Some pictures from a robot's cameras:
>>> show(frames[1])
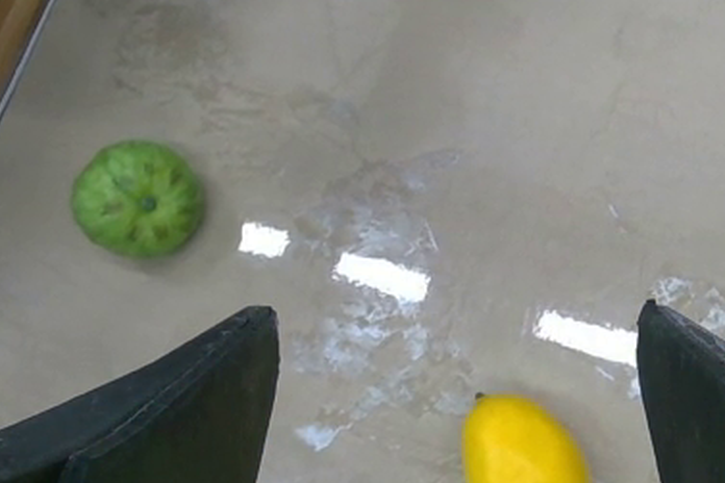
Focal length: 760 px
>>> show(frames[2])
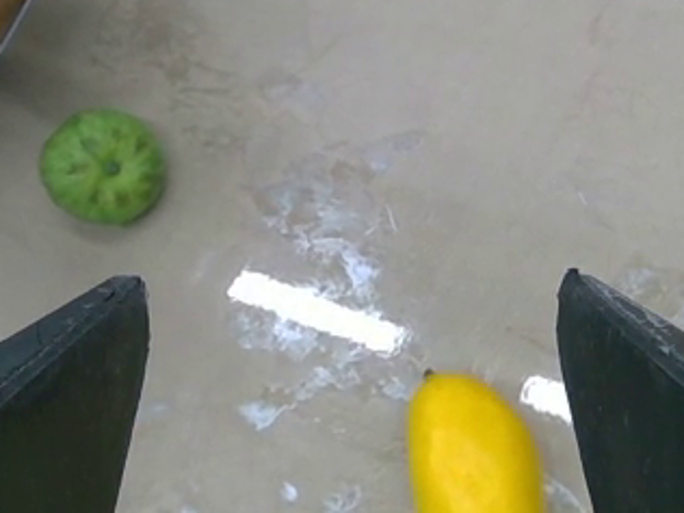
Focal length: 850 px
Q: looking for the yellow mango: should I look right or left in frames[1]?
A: right
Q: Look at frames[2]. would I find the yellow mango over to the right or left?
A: right
